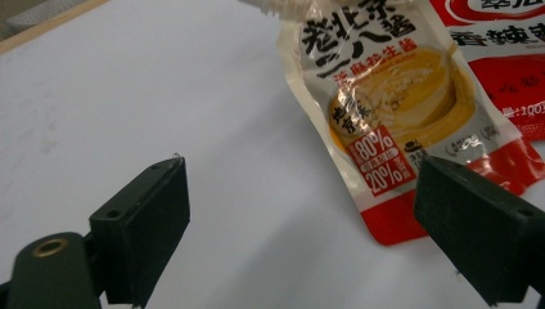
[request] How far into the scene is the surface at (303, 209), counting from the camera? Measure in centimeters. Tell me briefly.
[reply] The surface at (303, 209) appears at a camera distance of 16.0 centimeters.
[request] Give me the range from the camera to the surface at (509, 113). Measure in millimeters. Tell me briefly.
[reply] The depth of the surface at (509, 113) is 159 millimeters.
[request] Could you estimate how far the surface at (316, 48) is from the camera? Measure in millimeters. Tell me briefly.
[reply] The distance from the camera to the surface at (316, 48) is 156 millimeters.
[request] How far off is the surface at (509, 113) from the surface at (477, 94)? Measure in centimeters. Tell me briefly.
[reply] Measured point to point, the surface at (477, 94) and the surface at (509, 113) are 4.4 centimeters apart.
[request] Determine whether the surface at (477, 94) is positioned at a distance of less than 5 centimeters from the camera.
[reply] No
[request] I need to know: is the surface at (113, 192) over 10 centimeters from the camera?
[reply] Yes
